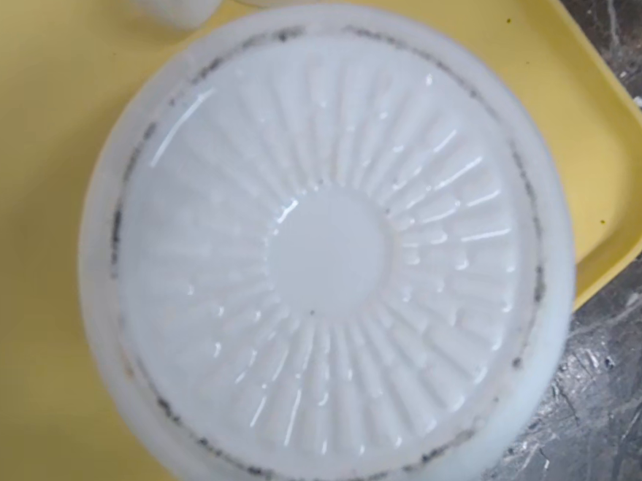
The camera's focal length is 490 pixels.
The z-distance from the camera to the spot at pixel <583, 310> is 17 cm.
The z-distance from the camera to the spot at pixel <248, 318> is 8 cm.
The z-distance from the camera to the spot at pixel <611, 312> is 17 cm.
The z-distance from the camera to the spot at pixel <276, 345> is 8 cm.
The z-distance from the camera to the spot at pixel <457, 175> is 9 cm.
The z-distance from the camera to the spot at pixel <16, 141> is 18 cm.
